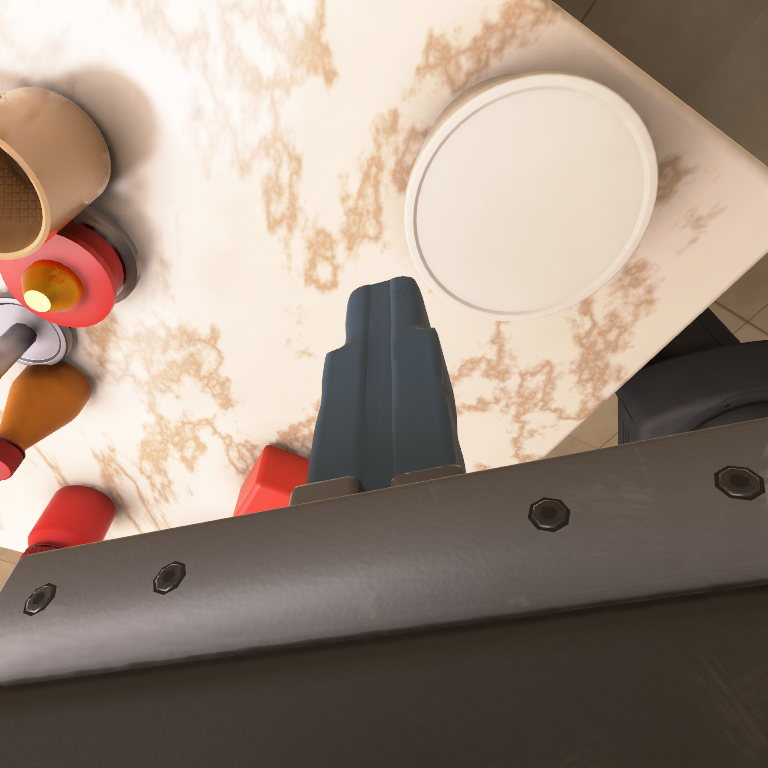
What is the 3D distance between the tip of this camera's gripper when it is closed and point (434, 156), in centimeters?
16.0

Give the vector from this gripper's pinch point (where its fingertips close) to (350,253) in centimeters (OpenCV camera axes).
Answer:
(-2.7, -7.6, 23.6)

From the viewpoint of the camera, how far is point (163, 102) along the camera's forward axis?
0.327 m

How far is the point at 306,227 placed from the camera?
1.237 ft

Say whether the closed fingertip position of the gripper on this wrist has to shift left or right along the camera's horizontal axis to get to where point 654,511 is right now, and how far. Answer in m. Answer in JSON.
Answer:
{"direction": "right", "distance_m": 0.028}

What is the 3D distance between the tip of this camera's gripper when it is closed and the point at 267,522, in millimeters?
92

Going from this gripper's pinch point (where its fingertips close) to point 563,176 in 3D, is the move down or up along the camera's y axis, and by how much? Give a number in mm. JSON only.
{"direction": "up", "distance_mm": 91}

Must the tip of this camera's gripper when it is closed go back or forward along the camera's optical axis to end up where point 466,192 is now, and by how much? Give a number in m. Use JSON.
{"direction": "forward", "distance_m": 0.135}

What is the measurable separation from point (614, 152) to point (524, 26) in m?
0.097

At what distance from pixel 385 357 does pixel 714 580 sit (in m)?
0.078

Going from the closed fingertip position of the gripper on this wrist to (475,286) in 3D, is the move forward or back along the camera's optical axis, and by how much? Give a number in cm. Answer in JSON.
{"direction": "forward", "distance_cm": 17.1}

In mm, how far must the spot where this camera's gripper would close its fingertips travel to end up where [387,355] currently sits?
38

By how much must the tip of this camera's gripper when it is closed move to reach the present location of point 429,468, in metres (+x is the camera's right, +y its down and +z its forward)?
(0.006, 0.036, -0.065)

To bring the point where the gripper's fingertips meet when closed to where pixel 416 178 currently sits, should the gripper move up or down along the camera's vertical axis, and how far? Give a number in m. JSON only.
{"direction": "up", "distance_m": 0.089}

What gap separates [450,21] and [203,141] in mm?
170

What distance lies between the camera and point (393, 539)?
6.5cm

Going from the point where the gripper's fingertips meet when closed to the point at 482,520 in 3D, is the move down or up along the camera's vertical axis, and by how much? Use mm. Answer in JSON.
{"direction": "down", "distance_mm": 38}

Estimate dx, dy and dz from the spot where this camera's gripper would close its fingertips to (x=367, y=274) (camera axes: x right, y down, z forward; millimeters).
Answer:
(-15, -62, 247)

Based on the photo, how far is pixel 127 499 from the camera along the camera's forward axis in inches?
22.63

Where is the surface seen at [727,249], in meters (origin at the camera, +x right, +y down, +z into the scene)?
(0.254, -0.100, 0.385)
